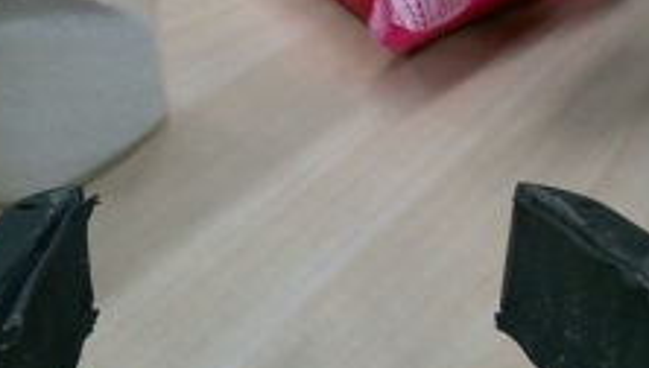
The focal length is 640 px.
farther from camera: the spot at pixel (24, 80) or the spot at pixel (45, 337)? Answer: The spot at pixel (24, 80).
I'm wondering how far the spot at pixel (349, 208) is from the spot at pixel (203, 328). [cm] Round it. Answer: 6 centimetres.
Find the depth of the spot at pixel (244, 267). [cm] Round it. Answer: 16 centimetres.
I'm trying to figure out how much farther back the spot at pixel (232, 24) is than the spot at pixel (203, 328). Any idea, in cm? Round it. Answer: 11 centimetres.
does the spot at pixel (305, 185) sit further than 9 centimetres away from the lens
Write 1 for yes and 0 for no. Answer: 1
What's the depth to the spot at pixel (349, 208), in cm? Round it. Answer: 18 centimetres.
